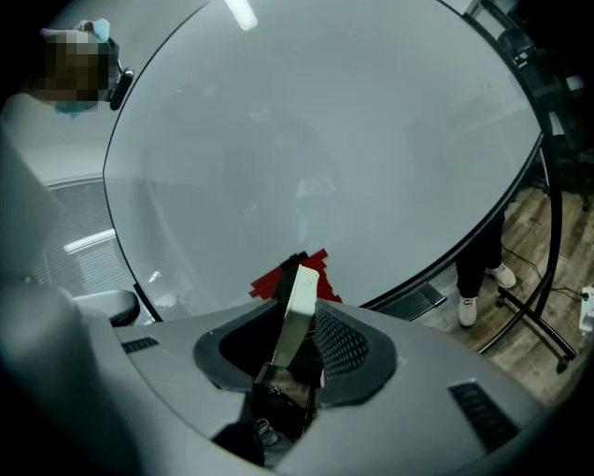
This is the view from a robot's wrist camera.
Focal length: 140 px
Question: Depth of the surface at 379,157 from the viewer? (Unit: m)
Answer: 0.106 metres or so.

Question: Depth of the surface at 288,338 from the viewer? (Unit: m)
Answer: 0.102 metres or so.

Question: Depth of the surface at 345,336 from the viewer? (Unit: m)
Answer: 0.070 metres or so.

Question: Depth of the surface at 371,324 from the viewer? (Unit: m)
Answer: 0.065 metres or so.

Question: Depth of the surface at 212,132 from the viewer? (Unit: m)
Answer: 0.126 metres or so.

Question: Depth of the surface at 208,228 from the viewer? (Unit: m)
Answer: 0.156 metres or so.

